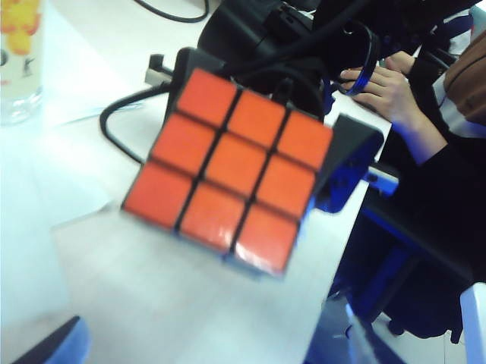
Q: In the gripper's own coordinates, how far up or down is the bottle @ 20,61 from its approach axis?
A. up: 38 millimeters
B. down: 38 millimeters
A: A
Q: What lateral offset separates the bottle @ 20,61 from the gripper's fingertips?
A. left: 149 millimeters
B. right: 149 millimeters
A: A
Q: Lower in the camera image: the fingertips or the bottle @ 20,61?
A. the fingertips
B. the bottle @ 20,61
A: A
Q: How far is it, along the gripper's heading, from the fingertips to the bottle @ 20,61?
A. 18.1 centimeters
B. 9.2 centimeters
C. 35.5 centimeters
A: A
